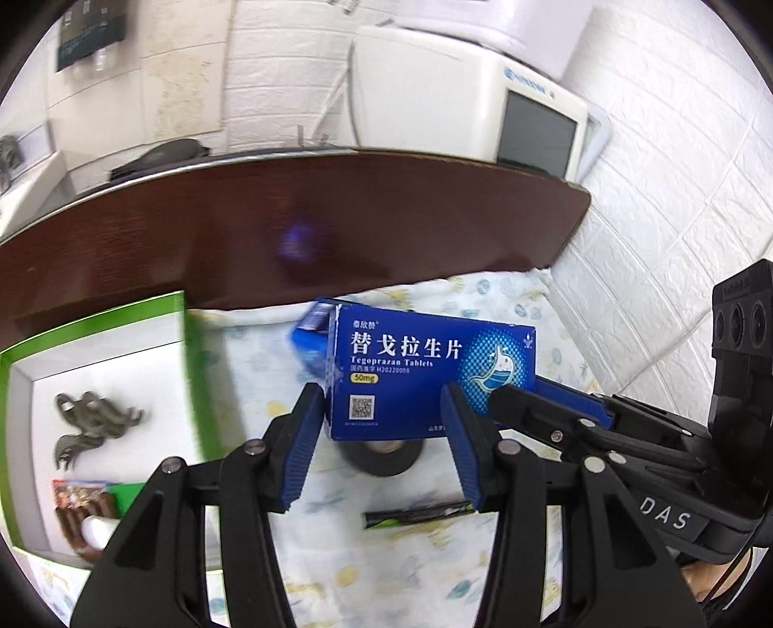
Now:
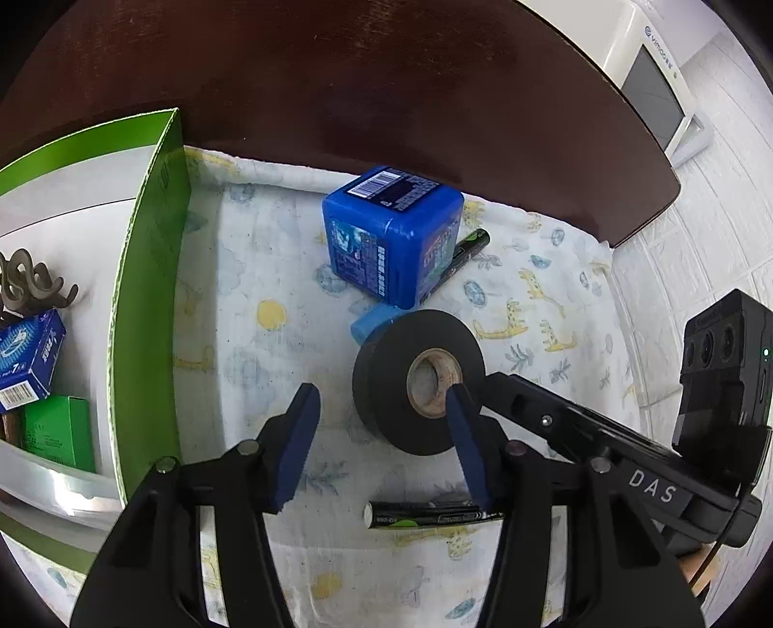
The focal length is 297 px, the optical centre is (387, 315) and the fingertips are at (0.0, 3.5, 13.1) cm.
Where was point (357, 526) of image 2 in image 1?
[358, 530]
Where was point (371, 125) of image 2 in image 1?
[315, 259]
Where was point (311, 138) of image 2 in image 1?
[275, 283]
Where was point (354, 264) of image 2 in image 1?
[318, 368]
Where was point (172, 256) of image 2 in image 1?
[202, 384]
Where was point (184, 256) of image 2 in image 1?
[211, 383]
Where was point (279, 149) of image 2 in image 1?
[255, 296]
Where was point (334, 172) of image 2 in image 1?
[296, 304]
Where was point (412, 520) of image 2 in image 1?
[395, 519]
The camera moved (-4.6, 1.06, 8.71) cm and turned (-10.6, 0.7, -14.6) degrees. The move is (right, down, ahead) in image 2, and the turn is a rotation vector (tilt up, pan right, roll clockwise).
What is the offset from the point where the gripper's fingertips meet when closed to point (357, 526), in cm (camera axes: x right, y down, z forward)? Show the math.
Same point in image 1: (358, 530)
Lens distortion: too large to triangulate
Depth ~ 12.6 cm
Right of the camera ~ -1.6 cm
Down from the camera ~ 11.0 cm
Offset = (right, down, depth) - fingertips = (-1.6, 11.0, 12.6) - (0.0, 3.5, 13.1) = (-1.6, 7.5, -0.5) cm
Between the fingers? no
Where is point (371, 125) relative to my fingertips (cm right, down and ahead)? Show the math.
Same point in image 1: (315, 259)
Lens distortion: too large to triangulate
Depth ~ 14.8 cm
Right of the camera ~ -0.9 cm
Down from the camera ~ -11.1 cm
Offset = (right, down, depth) - fingertips = (-0.9, -11.1, 14.8) - (0.0, 3.5, 13.1) = (-0.9, -14.6, 1.7) cm
Between the fingers? no
